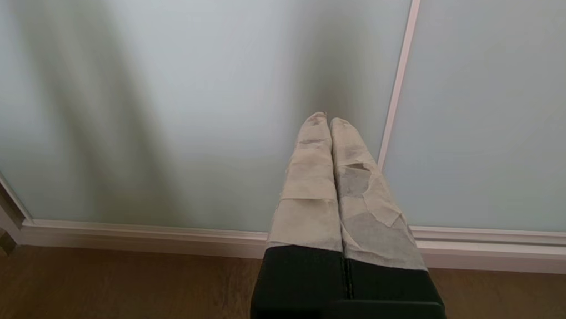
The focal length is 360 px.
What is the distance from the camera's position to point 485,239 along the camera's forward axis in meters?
0.765

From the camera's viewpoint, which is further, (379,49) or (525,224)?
(525,224)

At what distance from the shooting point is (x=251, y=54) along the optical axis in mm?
531

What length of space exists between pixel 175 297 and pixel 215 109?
461 mm

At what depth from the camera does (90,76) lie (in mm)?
580

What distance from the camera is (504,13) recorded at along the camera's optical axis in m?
0.453

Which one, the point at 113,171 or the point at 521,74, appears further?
the point at 113,171

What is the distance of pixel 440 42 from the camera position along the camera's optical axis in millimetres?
489

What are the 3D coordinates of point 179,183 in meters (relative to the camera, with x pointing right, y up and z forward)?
(-0.213, -0.047, 0.740)

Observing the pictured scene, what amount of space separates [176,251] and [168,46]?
0.525m

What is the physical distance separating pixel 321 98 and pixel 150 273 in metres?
0.594

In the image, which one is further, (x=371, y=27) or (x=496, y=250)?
(x=496, y=250)

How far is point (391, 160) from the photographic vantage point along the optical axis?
0.645 metres

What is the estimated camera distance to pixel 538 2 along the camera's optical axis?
0.439m

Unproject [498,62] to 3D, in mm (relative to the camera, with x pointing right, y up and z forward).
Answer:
(313, 141, 500)

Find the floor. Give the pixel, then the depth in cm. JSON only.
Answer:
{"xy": [104, 291], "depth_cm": 82.7}

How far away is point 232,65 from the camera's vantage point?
21.46 inches

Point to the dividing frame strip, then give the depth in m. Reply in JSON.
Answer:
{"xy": [404, 57], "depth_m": 0.509}

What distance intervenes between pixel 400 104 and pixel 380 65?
81 millimetres
